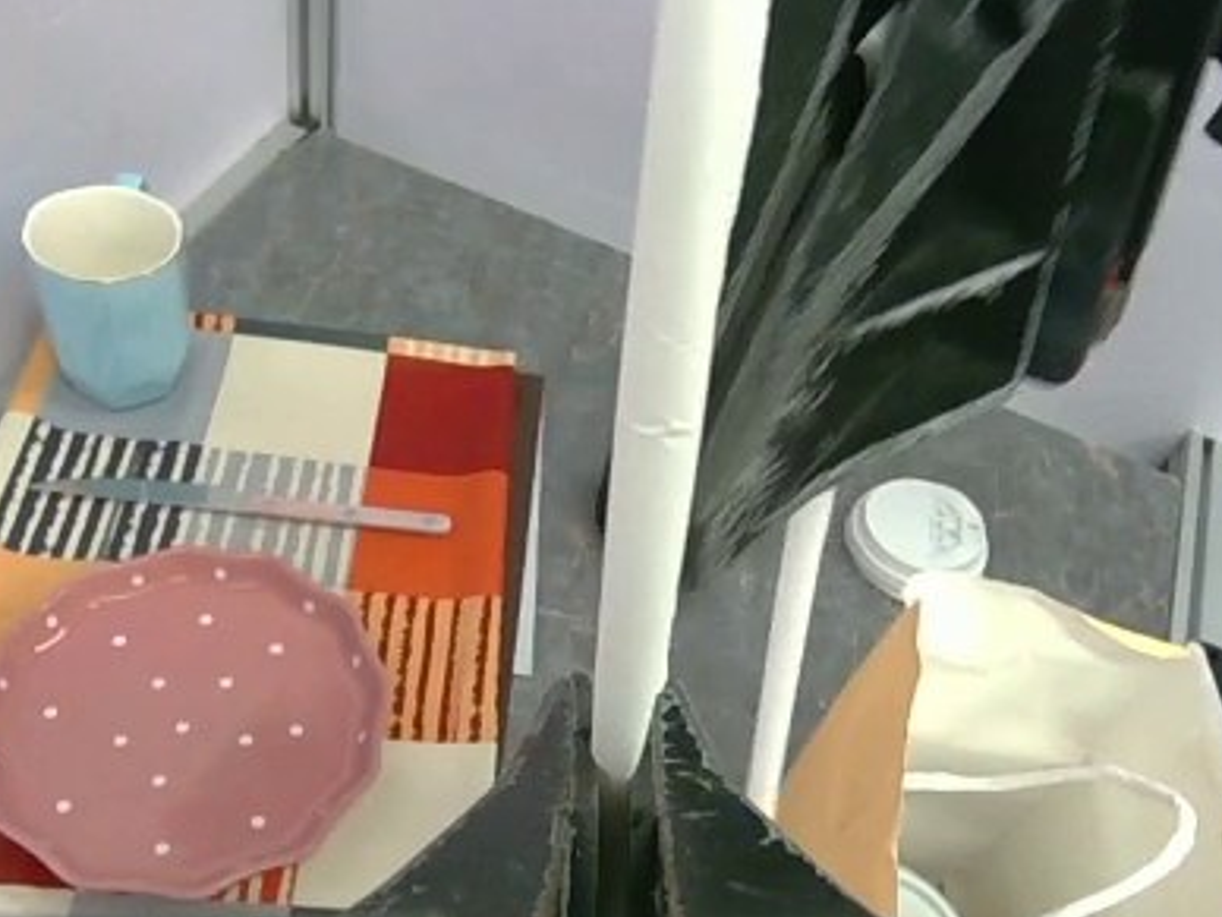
> I want to know how far the white lid at pixel (x=911, y=527) is from the camera.
approx. 78.0 cm
> i need the depth for the blue mug at pixel (x=99, y=241)
approx. 69.7 cm
> How far is the blue mug at pixel (x=99, y=241) away from the white lid at pixel (x=911, y=527)?
approx. 51.2 cm
> Width of the blue mug at pixel (x=99, y=241) please.
approx. 8.0 cm
> I'm curious how long the blue mug at pixel (x=99, y=241) is.
approx. 12.6 cm
